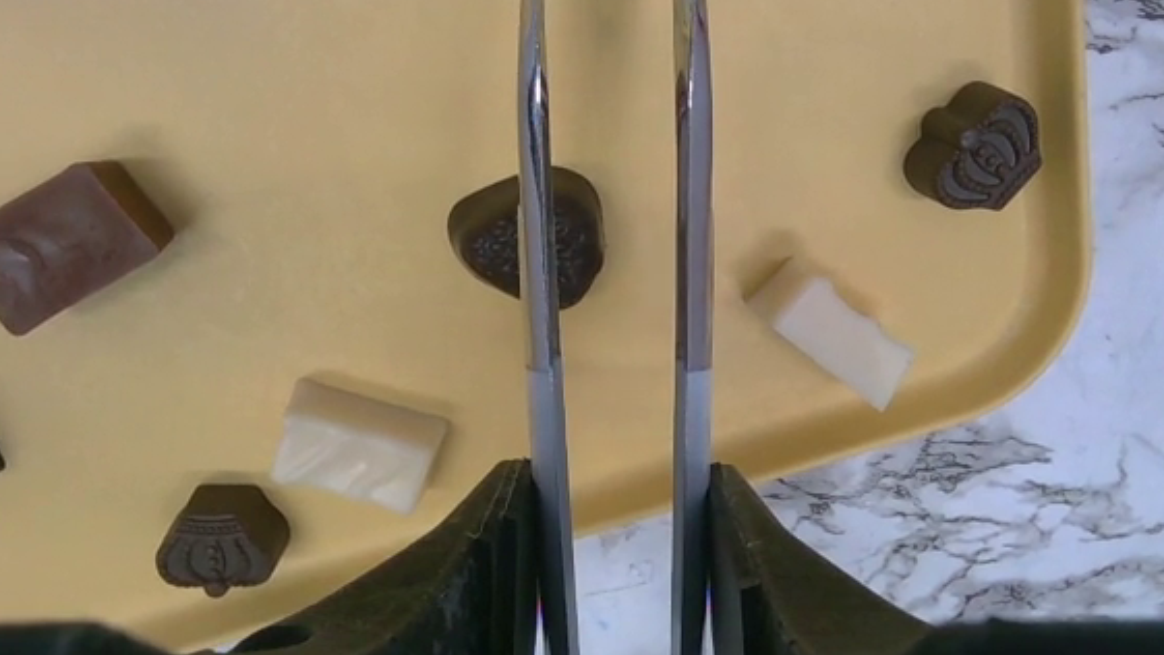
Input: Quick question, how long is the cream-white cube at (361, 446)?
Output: 33 mm.
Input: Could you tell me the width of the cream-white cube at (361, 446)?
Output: 22 mm.
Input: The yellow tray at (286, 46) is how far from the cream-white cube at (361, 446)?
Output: 84 mm.
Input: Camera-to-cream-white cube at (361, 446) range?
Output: 182 mm.
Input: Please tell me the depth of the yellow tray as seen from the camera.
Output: 159 mm.
